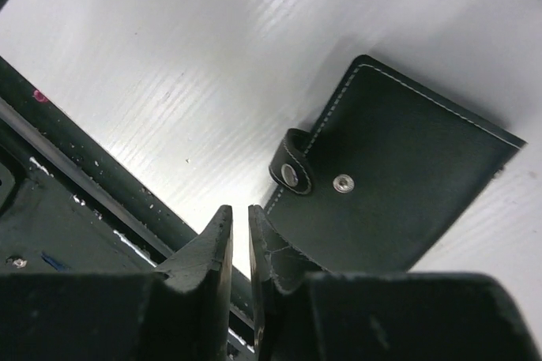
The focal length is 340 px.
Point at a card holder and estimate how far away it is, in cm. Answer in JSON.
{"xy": [399, 156], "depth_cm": 15.0}
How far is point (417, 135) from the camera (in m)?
0.146
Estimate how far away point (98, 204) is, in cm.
22.1
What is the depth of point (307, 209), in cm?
17.3
